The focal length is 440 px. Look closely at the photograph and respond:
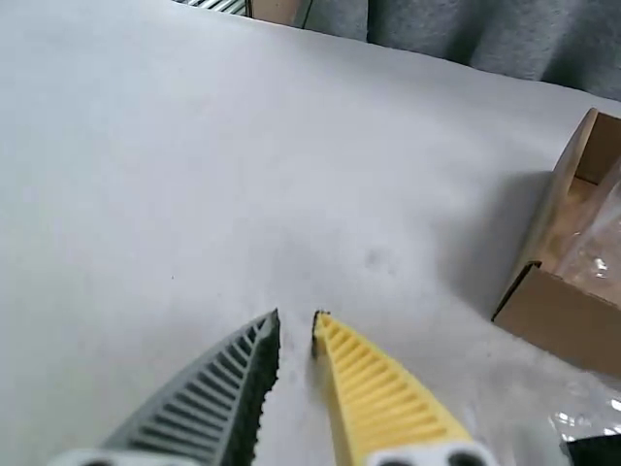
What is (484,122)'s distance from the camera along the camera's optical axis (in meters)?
0.352

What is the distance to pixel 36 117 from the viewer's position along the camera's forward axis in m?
0.315

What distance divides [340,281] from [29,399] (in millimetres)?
151

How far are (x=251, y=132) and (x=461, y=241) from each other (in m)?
0.166

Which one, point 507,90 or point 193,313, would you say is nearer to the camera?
point 193,313

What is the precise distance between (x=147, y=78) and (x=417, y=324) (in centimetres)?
29.2

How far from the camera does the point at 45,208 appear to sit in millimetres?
258

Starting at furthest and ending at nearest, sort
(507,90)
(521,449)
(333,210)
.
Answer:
(507,90) > (333,210) > (521,449)

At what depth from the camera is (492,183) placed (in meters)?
0.301

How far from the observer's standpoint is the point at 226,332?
0.212m

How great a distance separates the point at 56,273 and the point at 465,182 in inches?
10.01

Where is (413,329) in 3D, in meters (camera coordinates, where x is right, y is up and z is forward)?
(0.052, -0.047, 0.220)

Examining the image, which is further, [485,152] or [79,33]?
[79,33]

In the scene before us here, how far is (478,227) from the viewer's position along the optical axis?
271 mm

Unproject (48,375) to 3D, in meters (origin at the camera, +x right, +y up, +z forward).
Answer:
(-0.115, -0.061, 0.193)

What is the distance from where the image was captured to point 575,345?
0.674ft

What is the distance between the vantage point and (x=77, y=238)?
0.805 ft

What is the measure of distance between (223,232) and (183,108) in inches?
5.27

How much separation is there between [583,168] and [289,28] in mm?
298

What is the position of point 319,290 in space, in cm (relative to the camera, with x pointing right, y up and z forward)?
(0.5, -2.9, 23.2)

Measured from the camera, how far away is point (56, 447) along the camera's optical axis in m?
0.174

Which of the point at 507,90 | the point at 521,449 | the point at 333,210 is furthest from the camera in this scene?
the point at 507,90

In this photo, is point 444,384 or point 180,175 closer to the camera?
point 444,384
